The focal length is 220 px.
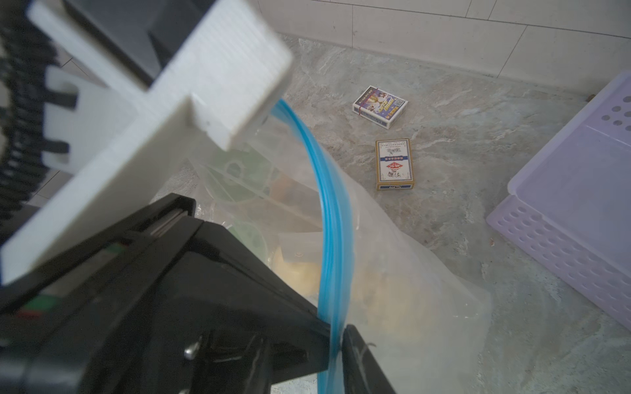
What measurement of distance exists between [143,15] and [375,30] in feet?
2.03

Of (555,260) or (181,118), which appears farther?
(555,260)

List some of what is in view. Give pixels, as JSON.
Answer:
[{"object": "zip-top bag", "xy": [392, 272]}]

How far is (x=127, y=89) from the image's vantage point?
55mm

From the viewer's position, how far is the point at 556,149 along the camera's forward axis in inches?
11.11

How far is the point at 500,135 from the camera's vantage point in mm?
390

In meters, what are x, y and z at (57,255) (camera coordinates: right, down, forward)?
(-0.070, 0.012, 0.062)

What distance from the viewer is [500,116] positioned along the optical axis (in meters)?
0.41

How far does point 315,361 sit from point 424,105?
499 millimetres

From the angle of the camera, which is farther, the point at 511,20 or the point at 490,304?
the point at 511,20

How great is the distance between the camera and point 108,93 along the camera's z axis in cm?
6.2

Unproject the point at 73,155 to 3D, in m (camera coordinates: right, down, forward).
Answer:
(-0.071, -0.015, 0.067)

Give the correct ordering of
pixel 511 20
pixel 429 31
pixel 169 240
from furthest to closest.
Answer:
pixel 429 31, pixel 511 20, pixel 169 240

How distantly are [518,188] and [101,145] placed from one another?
1.261 feet

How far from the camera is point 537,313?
0.28m

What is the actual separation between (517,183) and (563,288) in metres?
0.15

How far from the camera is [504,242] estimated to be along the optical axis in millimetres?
319

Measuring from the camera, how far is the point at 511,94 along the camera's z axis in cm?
41.9
